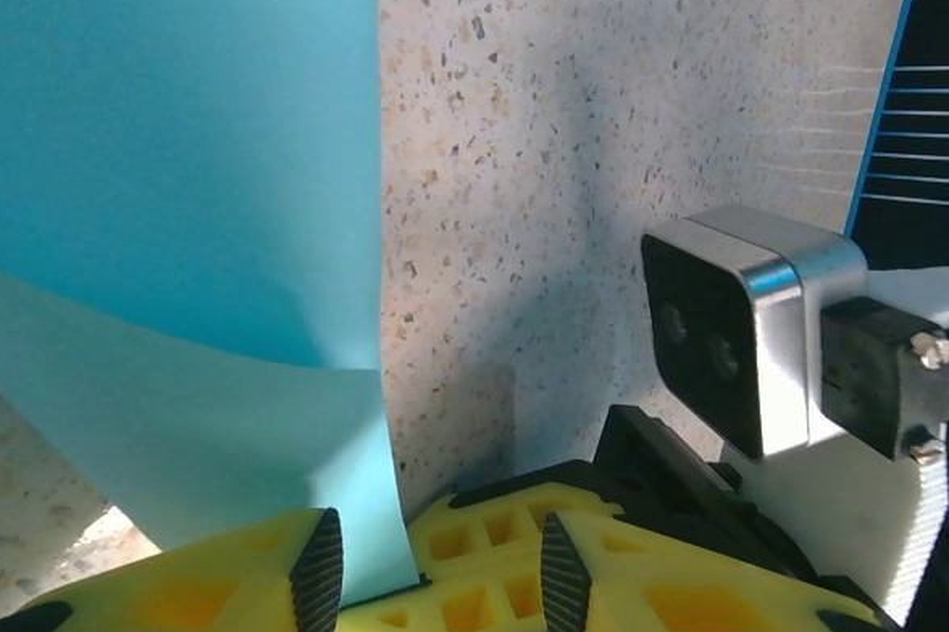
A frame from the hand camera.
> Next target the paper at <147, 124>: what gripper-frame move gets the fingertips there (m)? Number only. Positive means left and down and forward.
(0.040, -0.057, 0.019)
